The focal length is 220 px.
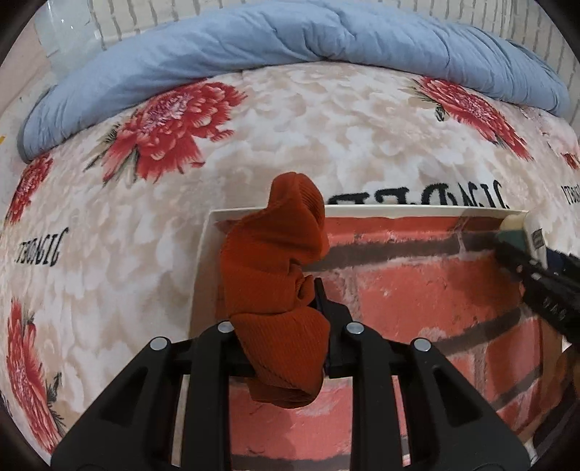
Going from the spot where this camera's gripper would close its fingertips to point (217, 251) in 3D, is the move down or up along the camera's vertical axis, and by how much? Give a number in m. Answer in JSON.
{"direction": "up", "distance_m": 0.020}

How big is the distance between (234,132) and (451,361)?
0.316 metres

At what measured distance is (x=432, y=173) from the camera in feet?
0.643

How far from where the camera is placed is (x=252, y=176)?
0.205 m

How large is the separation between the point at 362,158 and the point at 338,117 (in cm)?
7.8

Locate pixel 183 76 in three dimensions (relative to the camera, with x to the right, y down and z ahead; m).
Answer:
(-0.208, -0.300, 0.322)

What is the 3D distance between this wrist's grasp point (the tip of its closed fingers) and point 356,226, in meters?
0.069

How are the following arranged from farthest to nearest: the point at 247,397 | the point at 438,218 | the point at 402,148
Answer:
1. the point at 402,148
2. the point at 438,218
3. the point at 247,397

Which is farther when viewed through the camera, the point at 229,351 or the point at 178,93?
the point at 178,93

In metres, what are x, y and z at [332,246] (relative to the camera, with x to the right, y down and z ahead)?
(0.031, 0.012, 0.164)

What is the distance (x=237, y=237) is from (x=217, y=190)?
0.133 meters

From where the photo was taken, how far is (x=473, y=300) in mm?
133

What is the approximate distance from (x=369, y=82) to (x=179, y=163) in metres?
0.327

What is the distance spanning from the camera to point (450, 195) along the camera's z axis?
184 millimetres

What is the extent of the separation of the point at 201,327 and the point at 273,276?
0.258 feet

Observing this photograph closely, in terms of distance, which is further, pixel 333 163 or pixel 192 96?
pixel 192 96

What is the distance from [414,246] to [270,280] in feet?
0.444

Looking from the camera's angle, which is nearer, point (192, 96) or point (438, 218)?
point (438, 218)

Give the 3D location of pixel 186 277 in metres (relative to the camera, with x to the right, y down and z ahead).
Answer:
(-0.080, 0.036, 0.157)

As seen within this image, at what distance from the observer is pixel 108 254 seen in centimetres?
16.9

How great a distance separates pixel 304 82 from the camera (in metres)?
0.302

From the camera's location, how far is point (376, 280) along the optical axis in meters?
0.150

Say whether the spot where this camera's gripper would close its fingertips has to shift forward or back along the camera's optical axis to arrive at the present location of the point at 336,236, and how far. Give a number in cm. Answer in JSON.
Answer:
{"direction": "forward", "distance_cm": 3.5}

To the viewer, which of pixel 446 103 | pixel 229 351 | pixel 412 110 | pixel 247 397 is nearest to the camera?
pixel 229 351

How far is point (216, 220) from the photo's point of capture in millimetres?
152

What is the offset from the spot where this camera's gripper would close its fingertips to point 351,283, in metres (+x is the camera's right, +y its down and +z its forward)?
(0.043, 0.002, 0.019)

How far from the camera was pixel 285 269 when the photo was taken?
0.081 metres
